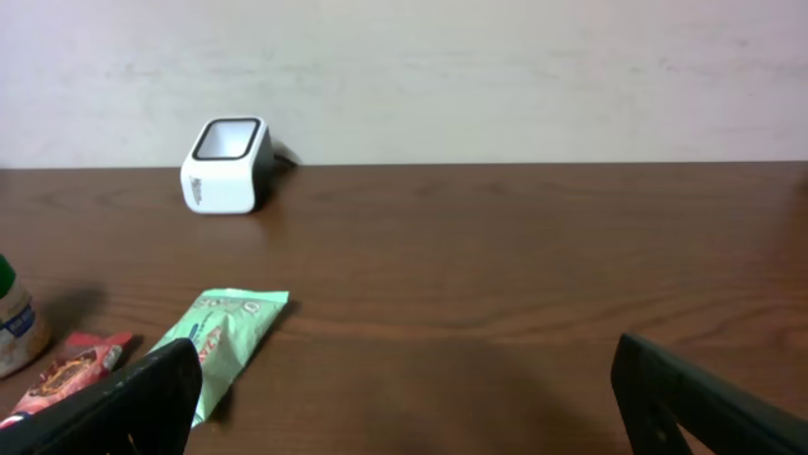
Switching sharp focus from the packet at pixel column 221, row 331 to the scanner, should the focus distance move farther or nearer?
farther
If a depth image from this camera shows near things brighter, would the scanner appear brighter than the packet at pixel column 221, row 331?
no
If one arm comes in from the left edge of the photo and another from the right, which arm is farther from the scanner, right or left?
right
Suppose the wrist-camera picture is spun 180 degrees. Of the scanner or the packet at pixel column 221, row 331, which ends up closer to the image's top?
the packet
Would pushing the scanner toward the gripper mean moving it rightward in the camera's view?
yes
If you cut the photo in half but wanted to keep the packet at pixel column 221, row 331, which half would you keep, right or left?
left
